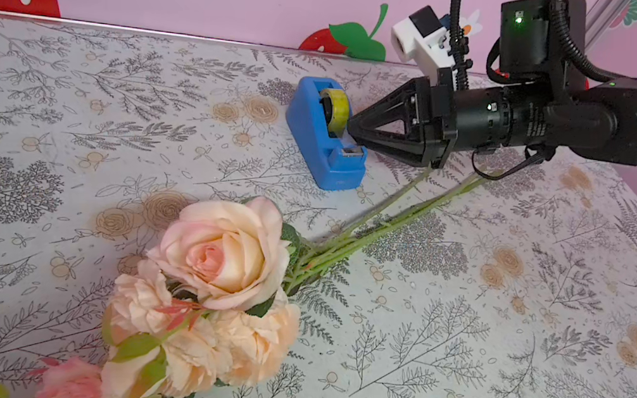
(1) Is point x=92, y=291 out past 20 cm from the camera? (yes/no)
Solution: Yes.
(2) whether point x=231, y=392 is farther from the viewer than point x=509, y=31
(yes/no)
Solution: No.
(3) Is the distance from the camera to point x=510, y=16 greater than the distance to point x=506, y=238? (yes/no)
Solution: No.
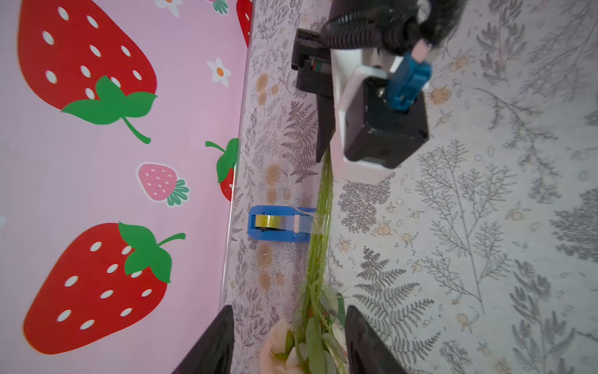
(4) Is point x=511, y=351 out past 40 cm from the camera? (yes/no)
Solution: No.
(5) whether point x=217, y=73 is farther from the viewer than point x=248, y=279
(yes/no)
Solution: Yes.
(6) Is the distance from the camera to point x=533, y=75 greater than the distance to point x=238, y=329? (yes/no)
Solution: No.
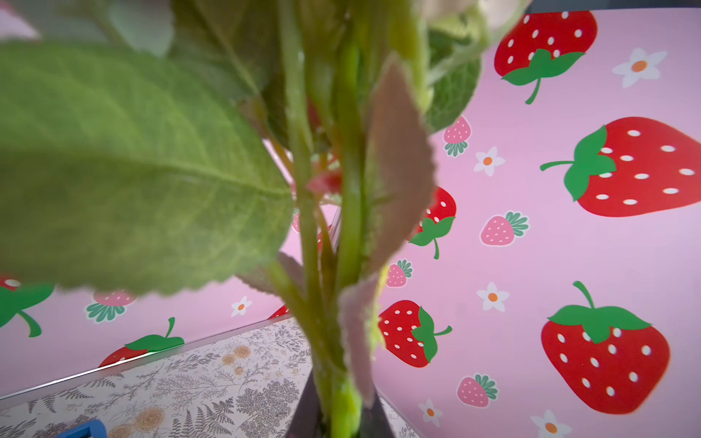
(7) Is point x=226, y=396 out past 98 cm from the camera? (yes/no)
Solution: No.
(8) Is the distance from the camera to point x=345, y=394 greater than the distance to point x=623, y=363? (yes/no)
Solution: No.
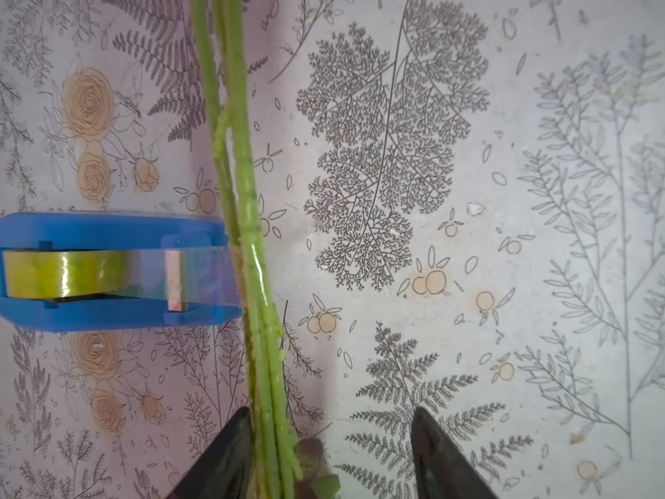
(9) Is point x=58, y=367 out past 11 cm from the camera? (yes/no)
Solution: Yes.
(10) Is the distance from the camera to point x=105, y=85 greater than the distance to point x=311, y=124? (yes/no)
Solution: Yes.
